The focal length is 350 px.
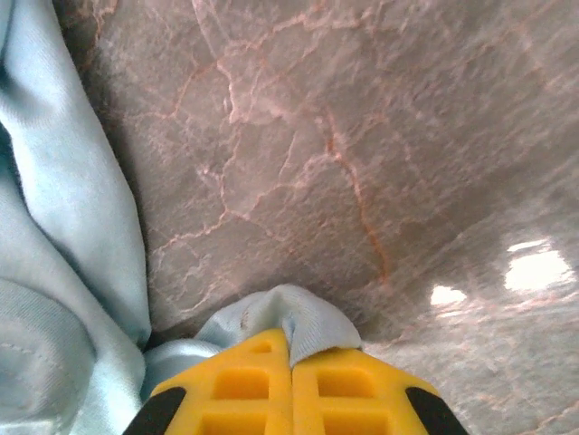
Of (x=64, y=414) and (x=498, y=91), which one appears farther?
(x=64, y=414)

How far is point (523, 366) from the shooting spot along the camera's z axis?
0.084 meters

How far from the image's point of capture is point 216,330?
10.3 cm

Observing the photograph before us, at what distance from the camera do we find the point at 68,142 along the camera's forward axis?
0.085 m

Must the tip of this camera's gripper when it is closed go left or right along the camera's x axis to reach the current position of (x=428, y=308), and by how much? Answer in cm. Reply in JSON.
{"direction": "right", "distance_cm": 3.2}

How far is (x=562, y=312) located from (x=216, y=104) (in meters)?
0.089

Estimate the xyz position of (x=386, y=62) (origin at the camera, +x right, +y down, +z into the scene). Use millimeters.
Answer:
(18, -29, 67)

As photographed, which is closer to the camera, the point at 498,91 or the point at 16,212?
the point at 498,91

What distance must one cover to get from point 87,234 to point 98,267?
1.1 centimetres

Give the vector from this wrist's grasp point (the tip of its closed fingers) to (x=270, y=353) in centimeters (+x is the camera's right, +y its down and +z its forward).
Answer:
(-0.5, -0.5, -1.8)

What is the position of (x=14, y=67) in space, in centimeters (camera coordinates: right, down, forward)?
(-6.2, -3.3, 7.8)

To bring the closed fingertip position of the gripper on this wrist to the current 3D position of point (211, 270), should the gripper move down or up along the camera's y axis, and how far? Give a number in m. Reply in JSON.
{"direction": "up", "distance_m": 0.019}

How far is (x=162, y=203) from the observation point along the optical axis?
9.7cm

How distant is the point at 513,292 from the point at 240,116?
0.238 feet

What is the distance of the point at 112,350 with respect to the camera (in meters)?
0.100

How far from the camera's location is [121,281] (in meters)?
0.103

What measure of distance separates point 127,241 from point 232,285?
0.105 ft

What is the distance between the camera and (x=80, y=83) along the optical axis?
8.4 centimetres

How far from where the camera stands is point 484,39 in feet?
0.202

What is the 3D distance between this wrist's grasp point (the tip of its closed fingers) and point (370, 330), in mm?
21

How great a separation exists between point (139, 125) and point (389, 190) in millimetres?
63

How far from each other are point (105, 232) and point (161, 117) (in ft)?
0.117

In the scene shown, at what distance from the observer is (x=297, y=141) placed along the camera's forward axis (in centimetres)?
7.9

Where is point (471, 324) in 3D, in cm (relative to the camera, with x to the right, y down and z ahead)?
(4.3, 2.6, 8.4)

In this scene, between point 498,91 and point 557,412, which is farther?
point 557,412
